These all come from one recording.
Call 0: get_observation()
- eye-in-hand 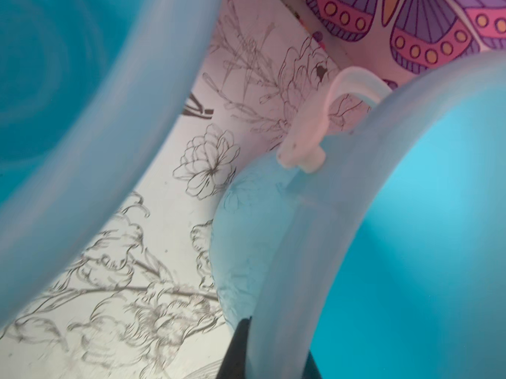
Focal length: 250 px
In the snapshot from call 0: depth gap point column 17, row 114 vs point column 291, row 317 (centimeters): 12.1
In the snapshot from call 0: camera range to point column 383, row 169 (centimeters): 6.0
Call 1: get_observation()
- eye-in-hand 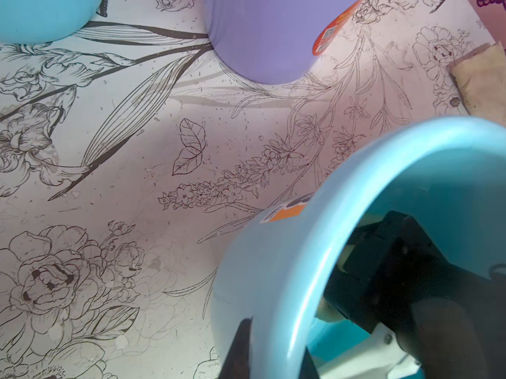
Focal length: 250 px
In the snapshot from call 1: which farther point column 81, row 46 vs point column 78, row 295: point column 81, row 46
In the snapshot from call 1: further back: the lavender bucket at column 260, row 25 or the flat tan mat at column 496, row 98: flat tan mat
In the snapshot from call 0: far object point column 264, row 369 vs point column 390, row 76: point column 390, row 76
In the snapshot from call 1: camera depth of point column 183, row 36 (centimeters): 32.5
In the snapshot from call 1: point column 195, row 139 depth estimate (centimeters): 29.8
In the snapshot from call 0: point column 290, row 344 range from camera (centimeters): 5.9
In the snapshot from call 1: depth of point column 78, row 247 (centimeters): 25.7
